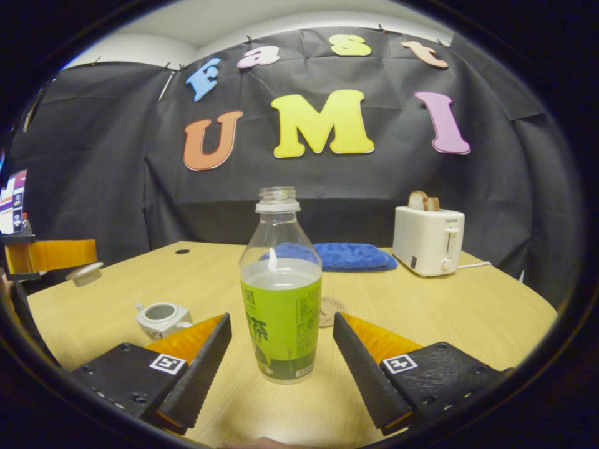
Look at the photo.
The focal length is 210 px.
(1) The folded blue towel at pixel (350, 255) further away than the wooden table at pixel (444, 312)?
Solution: Yep.
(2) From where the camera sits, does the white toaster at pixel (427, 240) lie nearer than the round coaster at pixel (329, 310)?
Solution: Nope.
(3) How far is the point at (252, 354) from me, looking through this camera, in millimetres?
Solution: 188 millimetres.
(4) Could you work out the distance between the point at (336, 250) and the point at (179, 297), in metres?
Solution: 0.435 metres.
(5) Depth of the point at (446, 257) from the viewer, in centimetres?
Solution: 35.4 centimetres.
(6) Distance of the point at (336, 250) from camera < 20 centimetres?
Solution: Nope.
